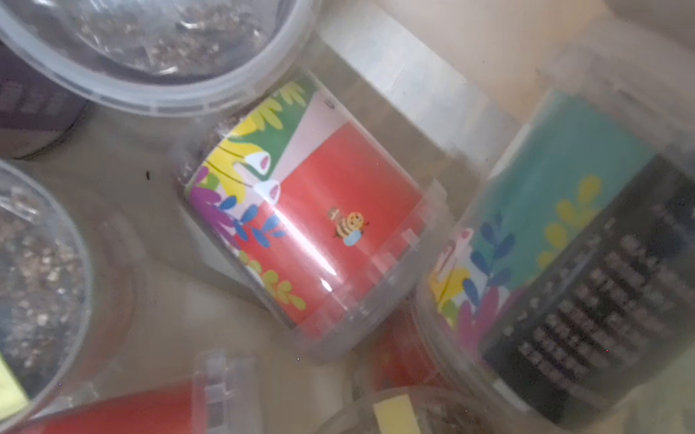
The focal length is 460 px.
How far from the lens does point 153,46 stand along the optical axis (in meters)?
0.109

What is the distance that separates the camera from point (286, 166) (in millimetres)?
122

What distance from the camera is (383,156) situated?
134 mm

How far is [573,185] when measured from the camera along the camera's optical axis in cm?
8.4

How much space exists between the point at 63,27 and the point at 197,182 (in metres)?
0.039

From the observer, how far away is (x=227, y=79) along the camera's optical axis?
111 millimetres

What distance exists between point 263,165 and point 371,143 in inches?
1.24

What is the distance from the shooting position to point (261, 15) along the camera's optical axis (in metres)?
0.112

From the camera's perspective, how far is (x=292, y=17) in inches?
4.38

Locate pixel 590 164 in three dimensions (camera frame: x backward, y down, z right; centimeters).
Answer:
(-8.2, -0.9, 4.6)

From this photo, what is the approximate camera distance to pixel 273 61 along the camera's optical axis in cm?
11.2

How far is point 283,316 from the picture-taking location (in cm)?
13.0

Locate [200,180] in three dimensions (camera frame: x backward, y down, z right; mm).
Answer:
(-126, -8, -36)

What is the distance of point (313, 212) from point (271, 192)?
1.1 cm

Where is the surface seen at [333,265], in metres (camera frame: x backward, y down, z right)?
(-0.121, 0.012, -0.003)
